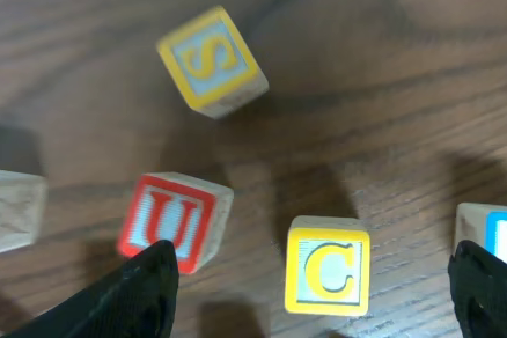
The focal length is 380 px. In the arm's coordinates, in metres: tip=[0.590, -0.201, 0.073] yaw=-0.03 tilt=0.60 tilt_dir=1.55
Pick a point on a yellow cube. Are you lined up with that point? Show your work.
Yellow cube: pixel (327, 276)
Where the gripper would land if lowered vertically: (308, 240)
Gap right in the image ≈ 0.006 m
Gap up in the image ≈ -0.012 m
Image right, in the arm's axes = (cos(yaw), sin(yaw)) = (cos(-0.03), sin(-0.03)) = (1.000, -0.030)
Image up, in the arm's axes = (-sin(yaw), cos(yaw)) = (0.030, 1.000)
Move = gap right · image right + gap up · image up = 0.006 · (1.000, -0.030) + (-0.012) · (0.030, 1.000) = (0.006, -0.012) m
Goal = tip + move = (0.590, -0.201) + (0.006, -0.012) = (0.596, -0.213) m
Length of the move = √(0.006² + (-0.012)²) = 0.013 m
Lined up (within 0.02 m)? 0.013 < 0.02, so yes
